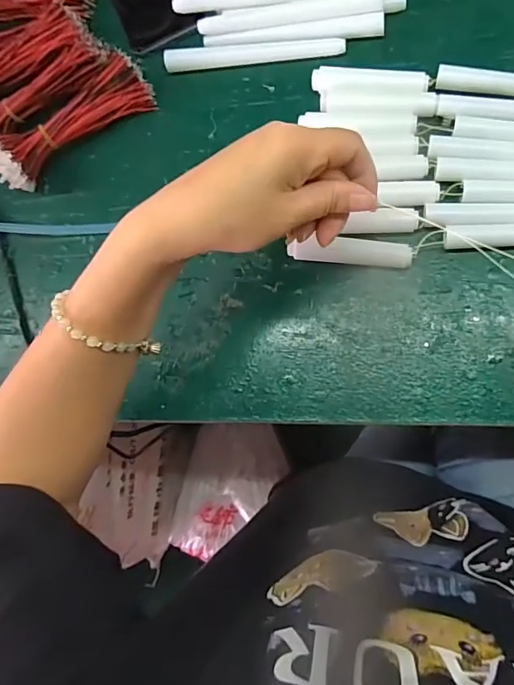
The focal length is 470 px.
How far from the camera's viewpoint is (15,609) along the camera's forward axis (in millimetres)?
241

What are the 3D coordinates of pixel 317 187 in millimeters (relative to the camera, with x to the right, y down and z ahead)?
(33, -85, 244)

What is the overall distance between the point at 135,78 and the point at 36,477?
0.309 meters

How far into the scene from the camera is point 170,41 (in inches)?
15.35

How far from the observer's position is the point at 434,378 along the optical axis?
319 mm

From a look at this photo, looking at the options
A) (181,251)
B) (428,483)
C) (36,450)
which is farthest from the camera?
(428,483)

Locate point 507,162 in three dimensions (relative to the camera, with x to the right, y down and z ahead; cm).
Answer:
(18.0, -13.0, 30.9)

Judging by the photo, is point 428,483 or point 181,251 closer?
point 181,251

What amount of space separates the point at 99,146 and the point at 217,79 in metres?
0.117

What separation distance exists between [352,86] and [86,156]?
0.766ft

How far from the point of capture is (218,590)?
0.341m

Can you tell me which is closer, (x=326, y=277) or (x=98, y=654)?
(x=98, y=654)

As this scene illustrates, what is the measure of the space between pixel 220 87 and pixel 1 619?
37.7 centimetres

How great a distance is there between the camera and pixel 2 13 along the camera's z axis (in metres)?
0.423

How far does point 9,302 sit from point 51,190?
102mm

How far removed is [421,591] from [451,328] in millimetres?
169

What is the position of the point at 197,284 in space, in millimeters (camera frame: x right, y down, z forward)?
(-45, -48, 372)

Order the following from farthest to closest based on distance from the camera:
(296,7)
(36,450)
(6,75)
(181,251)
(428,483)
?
1. (428,483)
2. (6,75)
3. (296,7)
4. (36,450)
5. (181,251)

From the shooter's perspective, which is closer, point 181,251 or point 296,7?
point 181,251

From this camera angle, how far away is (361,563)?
32.6 centimetres

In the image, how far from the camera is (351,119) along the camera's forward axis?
1.105 ft

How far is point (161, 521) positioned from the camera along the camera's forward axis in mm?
1048

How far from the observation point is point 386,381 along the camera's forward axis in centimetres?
32.8
